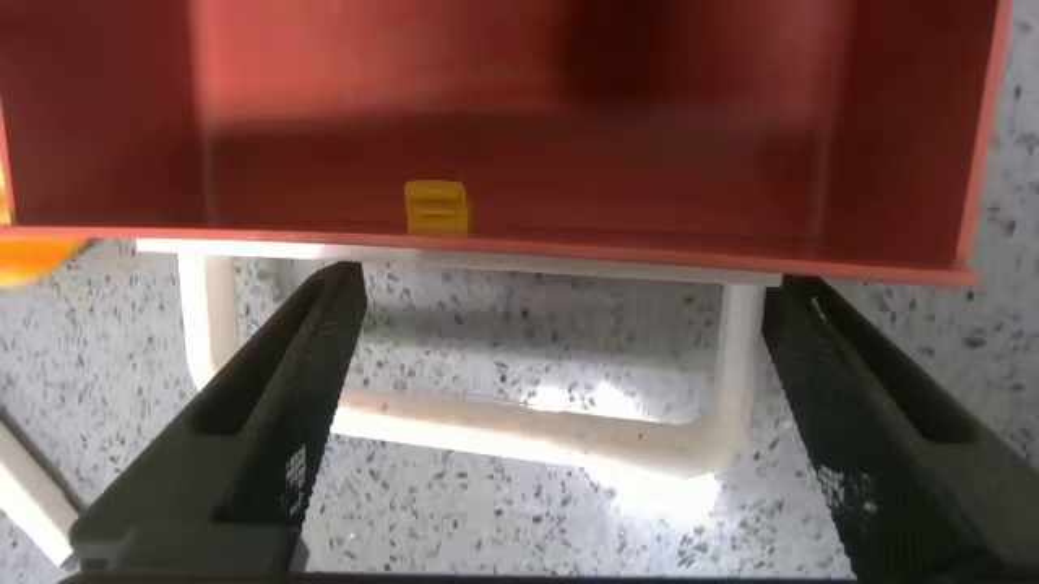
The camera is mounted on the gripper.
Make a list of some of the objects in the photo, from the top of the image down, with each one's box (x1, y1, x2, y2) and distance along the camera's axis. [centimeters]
1. orange object: [0, 0, 1011, 284]; 12.7 cm
2. yellow block: [404, 180, 471, 237]; 11.8 cm
3. white plastic stick: [177, 251, 239, 389]; 14.8 cm

